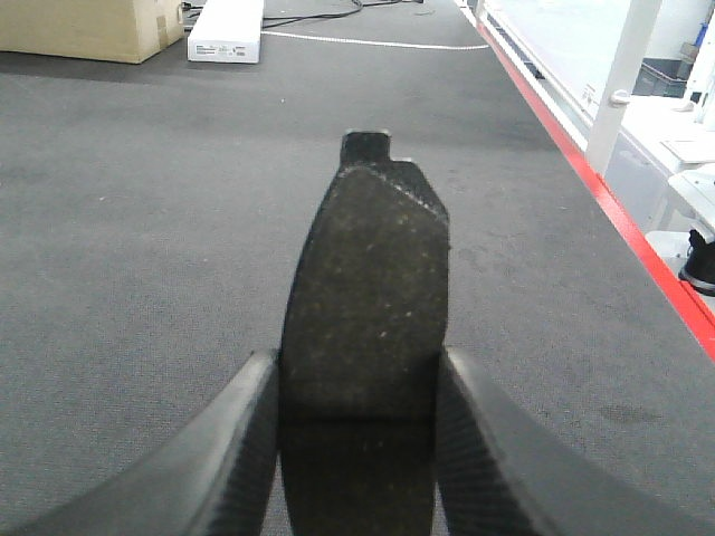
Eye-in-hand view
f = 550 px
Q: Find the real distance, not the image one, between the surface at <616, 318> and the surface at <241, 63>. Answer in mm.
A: Roughly 897 millimetres.
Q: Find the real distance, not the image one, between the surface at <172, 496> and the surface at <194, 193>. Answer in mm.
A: Roughly 628 millimetres.
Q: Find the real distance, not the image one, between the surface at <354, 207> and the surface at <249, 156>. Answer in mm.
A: Roughly 673 millimetres.
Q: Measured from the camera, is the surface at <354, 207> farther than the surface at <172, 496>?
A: Yep.
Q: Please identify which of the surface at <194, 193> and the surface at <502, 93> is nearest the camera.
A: The surface at <194, 193>.
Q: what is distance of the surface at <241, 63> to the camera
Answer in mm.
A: Roughly 1132 millimetres.
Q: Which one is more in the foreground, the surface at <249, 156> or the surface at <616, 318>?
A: The surface at <616, 318>.
